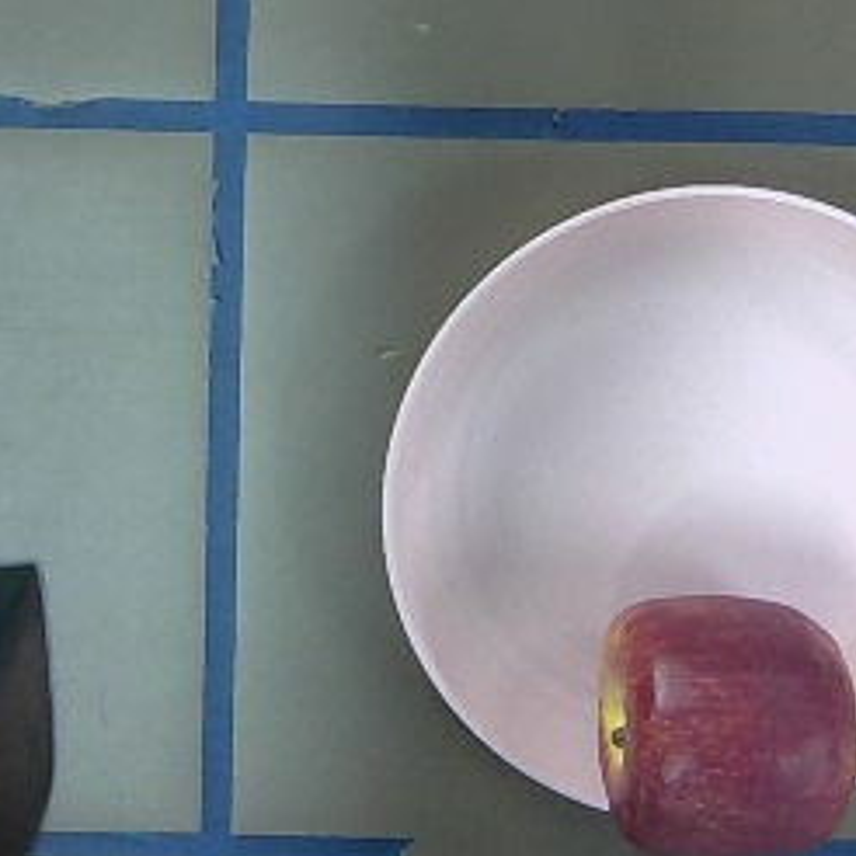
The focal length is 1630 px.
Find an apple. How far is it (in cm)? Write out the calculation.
Pixel: (728, 704)
Opposite edges: (600, 728), (854, 728)
Span in the image = 854 - 600 = 254 px
Physical span ≈ 7.3 cm
Depth = focal length · physical span / span in the image = 1630 · 7.3 / 254 = 46.8 cm
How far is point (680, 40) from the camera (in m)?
0.502
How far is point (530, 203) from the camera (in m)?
0.507
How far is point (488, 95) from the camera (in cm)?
50.3
